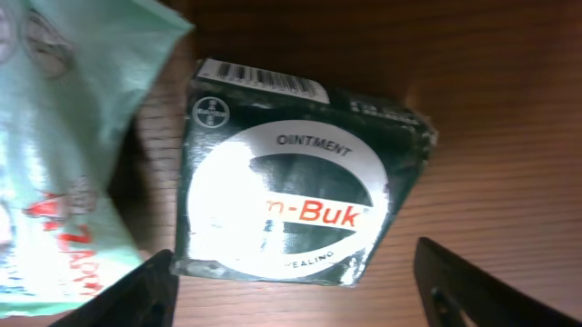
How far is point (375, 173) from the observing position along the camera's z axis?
0.07 m

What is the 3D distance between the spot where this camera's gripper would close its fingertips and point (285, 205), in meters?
0.03

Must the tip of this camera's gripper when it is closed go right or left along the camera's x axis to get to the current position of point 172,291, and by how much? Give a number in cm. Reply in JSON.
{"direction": "left", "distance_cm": 3.3}

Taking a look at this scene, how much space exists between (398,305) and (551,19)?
136 millimetres

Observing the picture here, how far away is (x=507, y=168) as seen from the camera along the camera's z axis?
0.11m

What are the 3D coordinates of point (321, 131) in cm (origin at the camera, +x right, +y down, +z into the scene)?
(0.7, -0.7, 6.5)

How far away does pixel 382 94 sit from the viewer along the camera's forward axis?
0.306 ft

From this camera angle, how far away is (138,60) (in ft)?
0.22

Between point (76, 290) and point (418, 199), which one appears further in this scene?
point (418, 199)

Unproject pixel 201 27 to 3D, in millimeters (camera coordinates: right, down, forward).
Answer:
(-24, -36, 80)

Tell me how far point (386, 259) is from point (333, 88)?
0.289 ft

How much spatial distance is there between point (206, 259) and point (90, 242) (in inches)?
1.33

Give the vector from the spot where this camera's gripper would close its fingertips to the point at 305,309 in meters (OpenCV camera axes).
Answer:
(0.009, 0.040, 0.054)

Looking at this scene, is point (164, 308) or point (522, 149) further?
point (522, 149)

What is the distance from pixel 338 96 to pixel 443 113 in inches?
1.79

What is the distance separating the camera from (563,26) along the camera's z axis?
0.283 ft

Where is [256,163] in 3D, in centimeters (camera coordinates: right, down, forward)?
(-0.7, 0.0, 6.6)

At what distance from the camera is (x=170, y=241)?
0.12 m

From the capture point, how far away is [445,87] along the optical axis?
0.09 m

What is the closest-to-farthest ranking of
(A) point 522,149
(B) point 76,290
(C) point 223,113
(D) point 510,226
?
(C) point 223,113, (B) point 76,290, (A) point 522,149, (D) point 510,226

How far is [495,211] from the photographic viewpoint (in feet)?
0.40

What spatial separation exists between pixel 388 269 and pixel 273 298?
5.7 centimetres

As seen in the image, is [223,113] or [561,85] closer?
[223,113]

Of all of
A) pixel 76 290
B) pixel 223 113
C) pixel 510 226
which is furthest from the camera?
pixel 510 226

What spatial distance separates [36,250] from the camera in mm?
75

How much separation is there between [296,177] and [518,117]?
8.7 centimetres

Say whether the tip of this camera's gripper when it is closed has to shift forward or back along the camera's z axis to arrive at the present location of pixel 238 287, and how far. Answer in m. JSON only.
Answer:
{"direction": "forward", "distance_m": 0.042}
